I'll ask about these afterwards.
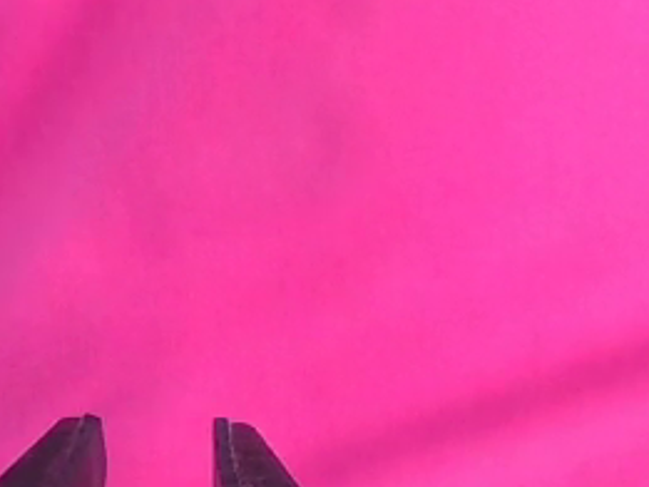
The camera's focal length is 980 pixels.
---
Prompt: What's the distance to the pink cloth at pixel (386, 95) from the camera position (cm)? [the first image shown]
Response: 18.3

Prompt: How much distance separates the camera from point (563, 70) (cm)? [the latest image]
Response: 18.7

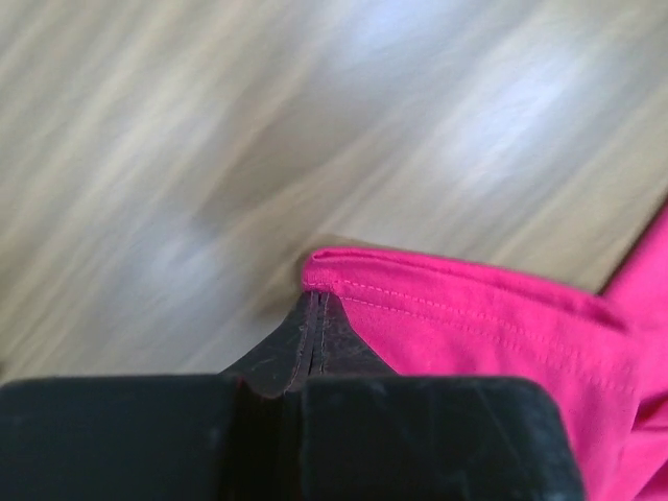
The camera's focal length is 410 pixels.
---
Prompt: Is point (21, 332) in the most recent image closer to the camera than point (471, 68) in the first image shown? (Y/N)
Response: Y

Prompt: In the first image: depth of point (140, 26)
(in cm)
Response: 17.1

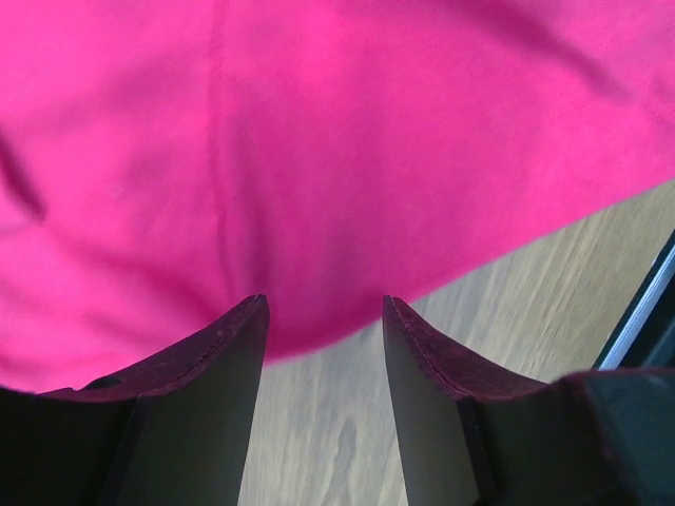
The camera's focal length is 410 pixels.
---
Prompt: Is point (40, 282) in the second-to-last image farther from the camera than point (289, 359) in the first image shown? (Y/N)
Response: N

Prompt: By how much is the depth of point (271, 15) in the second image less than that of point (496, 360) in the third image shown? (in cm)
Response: 5.7

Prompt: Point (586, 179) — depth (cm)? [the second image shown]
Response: 15.4

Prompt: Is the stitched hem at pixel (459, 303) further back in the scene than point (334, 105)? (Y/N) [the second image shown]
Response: Y

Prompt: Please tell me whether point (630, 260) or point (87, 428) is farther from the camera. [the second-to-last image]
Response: point (630, 260)

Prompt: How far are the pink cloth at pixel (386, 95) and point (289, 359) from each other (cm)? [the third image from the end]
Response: 5.5

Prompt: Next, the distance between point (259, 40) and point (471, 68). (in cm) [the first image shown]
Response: 3.9

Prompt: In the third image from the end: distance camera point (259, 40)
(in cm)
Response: 17.5

